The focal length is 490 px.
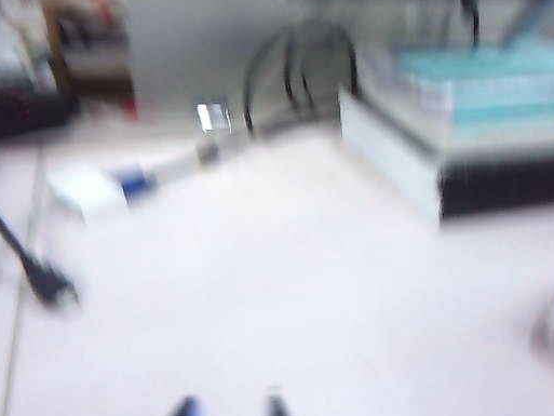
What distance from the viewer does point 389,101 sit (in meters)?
0.500

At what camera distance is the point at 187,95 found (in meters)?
0.574

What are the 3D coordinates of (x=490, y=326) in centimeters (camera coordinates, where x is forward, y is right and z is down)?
(31.7, 13.9, 7.7)

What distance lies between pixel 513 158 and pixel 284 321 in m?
0.261

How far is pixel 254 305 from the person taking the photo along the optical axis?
324mm

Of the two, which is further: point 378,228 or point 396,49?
point 396,49

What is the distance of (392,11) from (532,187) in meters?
0.251

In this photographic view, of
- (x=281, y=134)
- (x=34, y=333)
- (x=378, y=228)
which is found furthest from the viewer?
(x=281, y=134)

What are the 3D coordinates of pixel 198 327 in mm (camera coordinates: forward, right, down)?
(305, -49, 75)

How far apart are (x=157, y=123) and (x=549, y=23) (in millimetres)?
550

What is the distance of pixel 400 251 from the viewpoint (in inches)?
15.16

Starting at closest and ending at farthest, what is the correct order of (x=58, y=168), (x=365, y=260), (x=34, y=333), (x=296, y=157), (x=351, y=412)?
(x=351, y=412), (x=34, y=333), (x=365, y=260), (x=58, y=168), (x=296, y=157)

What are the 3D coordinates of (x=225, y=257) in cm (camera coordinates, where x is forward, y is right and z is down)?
(36.7, -3.9, 3.7)

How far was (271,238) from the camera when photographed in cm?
39.2

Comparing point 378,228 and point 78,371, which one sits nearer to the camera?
point 78,371

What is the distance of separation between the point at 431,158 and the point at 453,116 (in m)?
0.039

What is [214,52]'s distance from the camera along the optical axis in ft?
1.821

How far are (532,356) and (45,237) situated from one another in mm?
349

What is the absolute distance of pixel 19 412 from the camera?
0.818ft

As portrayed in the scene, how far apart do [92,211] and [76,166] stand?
9.8 centimetres

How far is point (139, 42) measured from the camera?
0.530 meters

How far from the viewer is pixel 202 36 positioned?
0.543m
